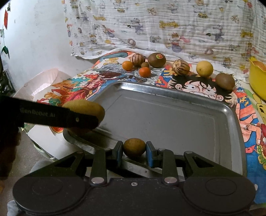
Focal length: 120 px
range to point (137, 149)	13.1 centimetres.
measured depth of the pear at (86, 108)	16.8 centimetres.
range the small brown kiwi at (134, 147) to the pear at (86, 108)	8.9 centimetres.
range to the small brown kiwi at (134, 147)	13.2 centimetres.
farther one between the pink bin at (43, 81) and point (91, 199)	The pink bin at (43, 81).
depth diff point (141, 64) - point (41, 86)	-50.1 centimetres.
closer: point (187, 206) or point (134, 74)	Point (187, 206).
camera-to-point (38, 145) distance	19.5 centimetres.
